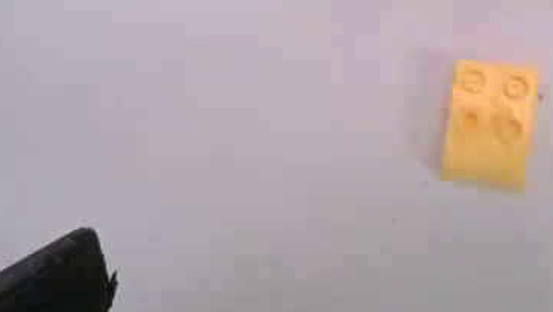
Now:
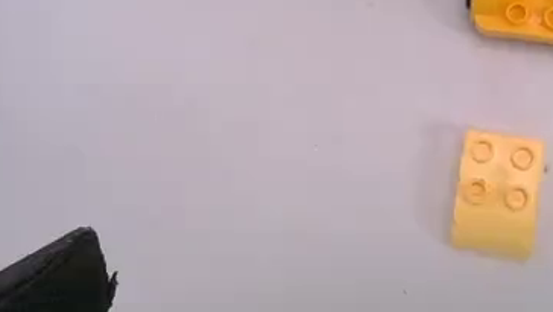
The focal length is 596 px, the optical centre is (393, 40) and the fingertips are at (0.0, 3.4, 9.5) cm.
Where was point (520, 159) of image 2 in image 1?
[513, 88]
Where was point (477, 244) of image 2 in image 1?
[469, 175]
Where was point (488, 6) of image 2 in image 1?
out of view
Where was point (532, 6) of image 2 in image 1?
out of view
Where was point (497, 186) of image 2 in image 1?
[489, 117]
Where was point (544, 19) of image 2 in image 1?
out of view
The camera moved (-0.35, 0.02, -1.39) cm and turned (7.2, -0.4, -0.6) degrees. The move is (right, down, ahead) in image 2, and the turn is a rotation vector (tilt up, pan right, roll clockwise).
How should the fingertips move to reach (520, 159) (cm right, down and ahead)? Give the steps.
Match in image 1: (513, 88)
Lens distortion: small
Without the rotation = (513, 88) rotated by (-7.2, 0.4, 0.6) degrees = (519, 166)
Shift in y = 166 - 159 = 7 px, too small to triangulate
Depth by eye ≈ 23.6 cm
Right of the camera = (x - centre x) × depth / focal length = (520 - 393) × 23.6 / 596 = 5.0 cm
Down from the camera = (y - centre y) × depth / focal length = (159 - 40) × 23.6 / 596 = 4.7 cm
Offset = (right, down, depth) - fingertips = (5.0, 4.7, 23.6) - (0.0, 3.4, 9.5) = (5.0, 1.3, 14.1) cm
Is that point where the fingertips would close? no
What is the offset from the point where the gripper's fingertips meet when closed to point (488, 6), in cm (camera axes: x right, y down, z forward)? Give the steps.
Match in image 1: out of view, so can't triangulate
Depth by eye ≈ 25.0 cm
Right of the camera = (x - centre x) × depth / focal length = (488 - 393) × 25.0 / 596 = 4.0 cm
Down from the camera = (y - centre y) × depth / focal length = (6 - 40) × 25.0 / 596 = -1.4 cm
Offset = (right, down, depth) - fingertips = (4.0, -1.4, 25.0) - (0.0, 3.4, 9.5) = (4.0, -4.8, 15.5) cm
Is that point where the fingertips would close? no
